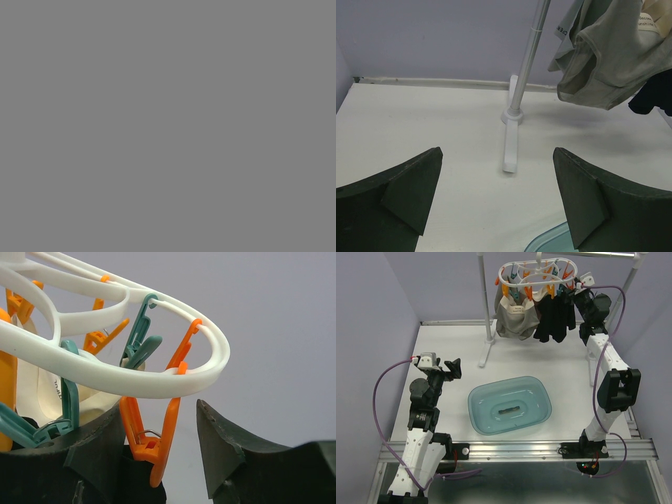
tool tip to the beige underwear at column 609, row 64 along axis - 23.2cm.
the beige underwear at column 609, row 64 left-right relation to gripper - Right.
